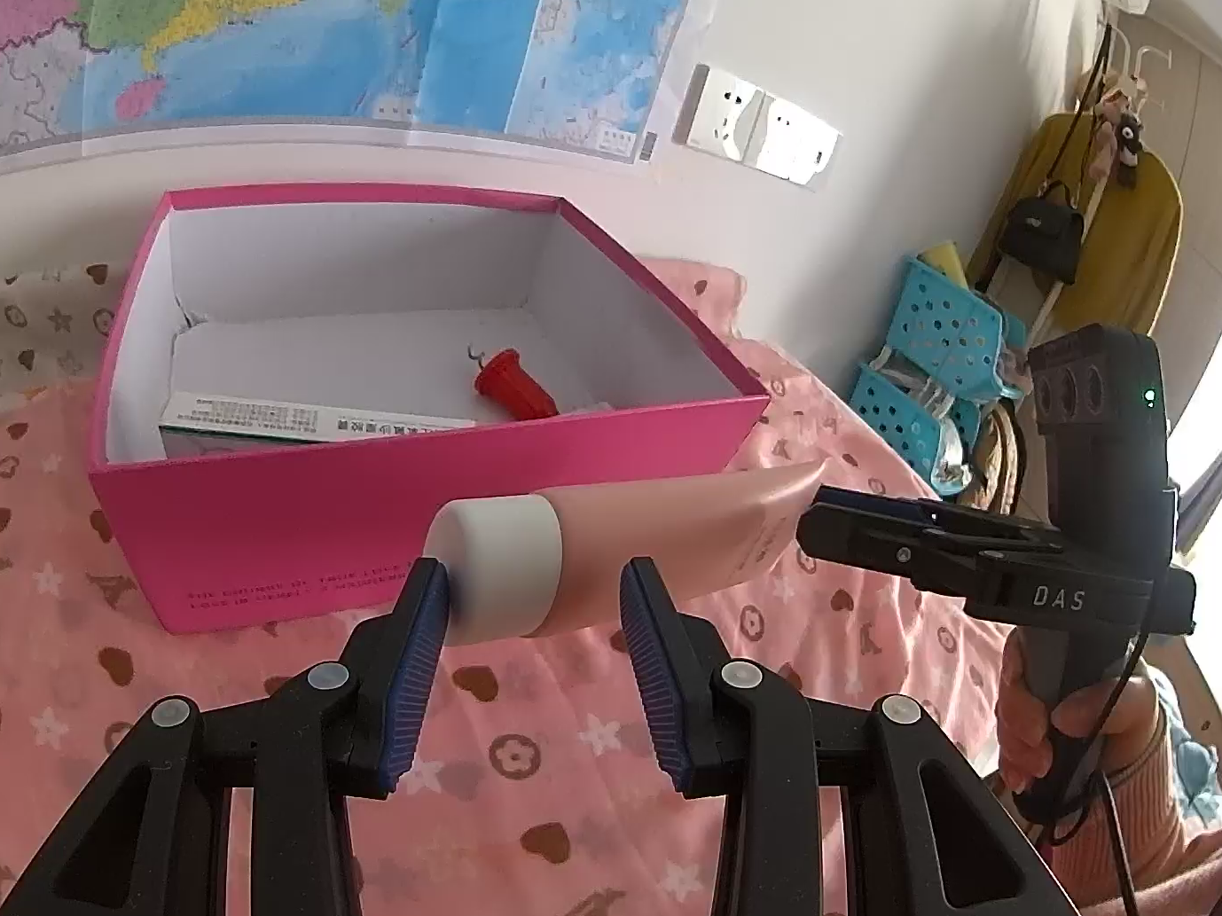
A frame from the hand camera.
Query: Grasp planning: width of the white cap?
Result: 1.0 in
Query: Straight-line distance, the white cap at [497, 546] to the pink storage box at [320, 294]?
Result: 12.3 in
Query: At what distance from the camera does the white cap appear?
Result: 4.5 in
